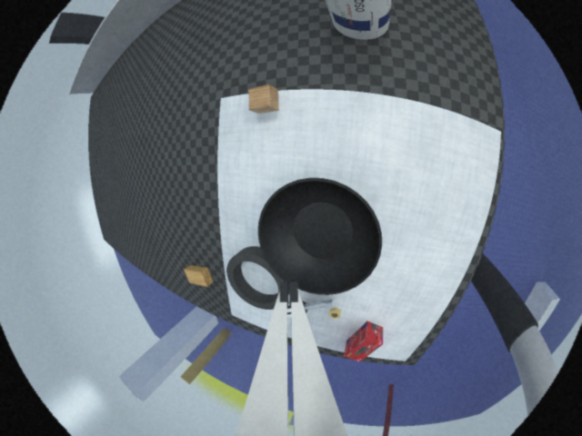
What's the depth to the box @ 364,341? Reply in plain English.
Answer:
By my estimate, the box @ 364,341 is 216 mm from the camera.
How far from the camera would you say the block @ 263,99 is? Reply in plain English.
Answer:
The distance between the camera and the block @ 263,99 comes out to 176 mm.
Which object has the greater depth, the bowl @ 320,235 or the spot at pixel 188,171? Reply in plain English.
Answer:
Ranking the bowl @ 320,235 and the spot at pixel 188,171 by depth, the farther comes out as the spot at pixel 188,171.
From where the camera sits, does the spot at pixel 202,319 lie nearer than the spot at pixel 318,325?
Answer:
no
